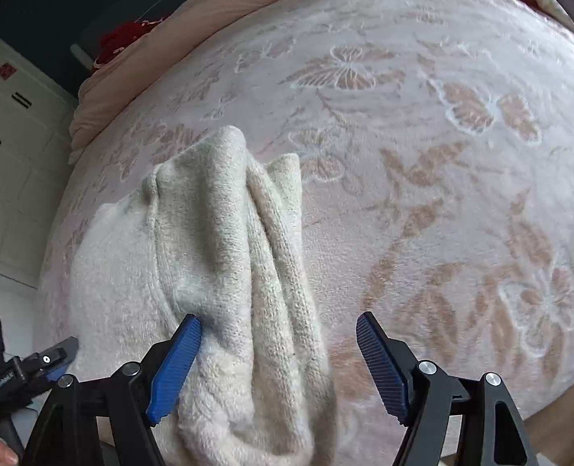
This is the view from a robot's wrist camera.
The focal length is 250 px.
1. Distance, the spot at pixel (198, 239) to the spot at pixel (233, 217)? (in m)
0.027 m
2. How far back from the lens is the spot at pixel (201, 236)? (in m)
0.142 m
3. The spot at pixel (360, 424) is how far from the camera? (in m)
0.104 m
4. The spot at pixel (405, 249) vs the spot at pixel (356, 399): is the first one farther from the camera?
Yes
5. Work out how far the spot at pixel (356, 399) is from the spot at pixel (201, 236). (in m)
0.129 m
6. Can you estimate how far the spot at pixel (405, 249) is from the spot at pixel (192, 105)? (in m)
0.406 m
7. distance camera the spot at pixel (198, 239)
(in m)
0.143 m
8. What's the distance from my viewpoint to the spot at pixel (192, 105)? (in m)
0.378 m
